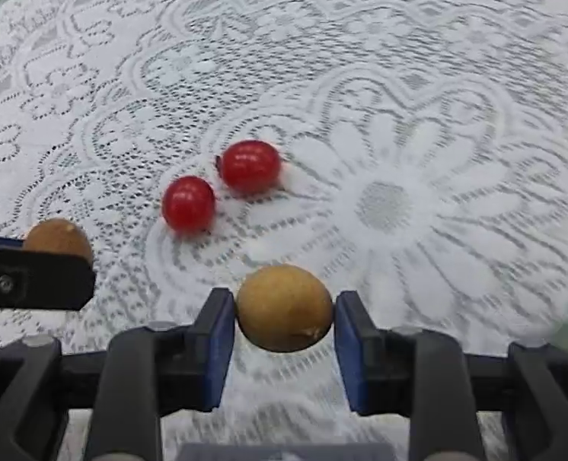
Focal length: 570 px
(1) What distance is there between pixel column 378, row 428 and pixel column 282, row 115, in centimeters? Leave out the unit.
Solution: 21.3
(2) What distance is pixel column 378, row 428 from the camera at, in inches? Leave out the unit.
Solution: 9.3
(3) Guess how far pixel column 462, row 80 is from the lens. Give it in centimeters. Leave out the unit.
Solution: 37.0
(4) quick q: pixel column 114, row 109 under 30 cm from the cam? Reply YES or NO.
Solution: NO.
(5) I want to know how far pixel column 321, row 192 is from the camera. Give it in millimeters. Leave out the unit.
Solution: 323
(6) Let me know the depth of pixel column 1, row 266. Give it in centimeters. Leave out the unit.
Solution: 14.1
